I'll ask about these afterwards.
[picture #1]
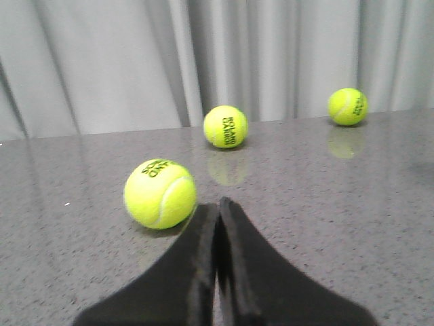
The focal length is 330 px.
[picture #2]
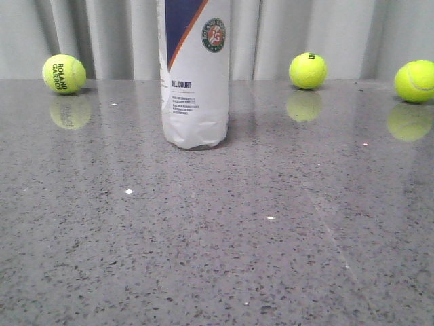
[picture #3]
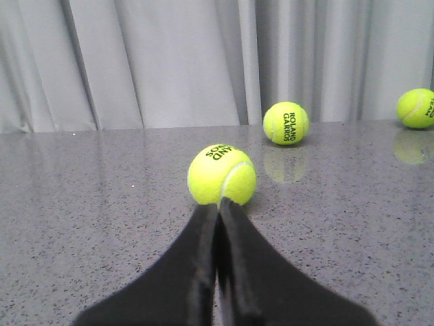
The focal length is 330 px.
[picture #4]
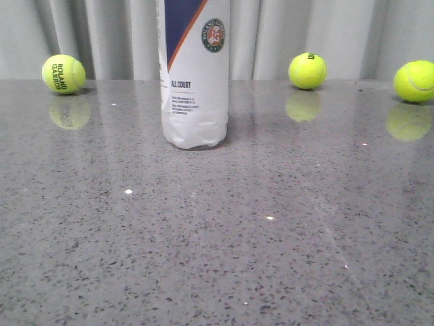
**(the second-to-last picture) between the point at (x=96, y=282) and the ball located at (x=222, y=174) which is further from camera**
Looks like the ball located at (x=222, y=174).

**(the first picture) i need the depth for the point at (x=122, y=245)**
That's 0.310 meters.

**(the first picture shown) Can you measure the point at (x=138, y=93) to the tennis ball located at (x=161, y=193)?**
0.369 meters

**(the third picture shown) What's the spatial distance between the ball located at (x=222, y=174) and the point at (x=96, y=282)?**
It's about 0.134 meters.

